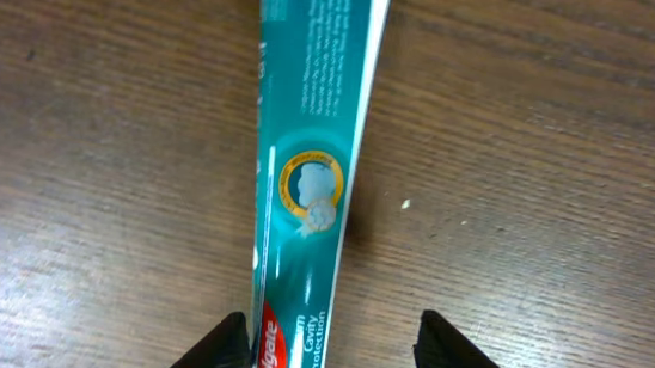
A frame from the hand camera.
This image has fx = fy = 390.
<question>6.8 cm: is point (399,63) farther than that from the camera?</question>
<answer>Yes</answer>
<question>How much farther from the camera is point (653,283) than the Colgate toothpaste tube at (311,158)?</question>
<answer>3.6 cm</answer>
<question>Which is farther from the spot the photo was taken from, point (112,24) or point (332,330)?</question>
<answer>Point (332,330)</answer>
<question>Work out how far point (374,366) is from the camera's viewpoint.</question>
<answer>12.0 cm</answer>
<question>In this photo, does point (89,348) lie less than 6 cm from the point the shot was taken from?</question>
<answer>No</answer>
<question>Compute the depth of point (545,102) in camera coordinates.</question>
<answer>10.2 cm</answer>
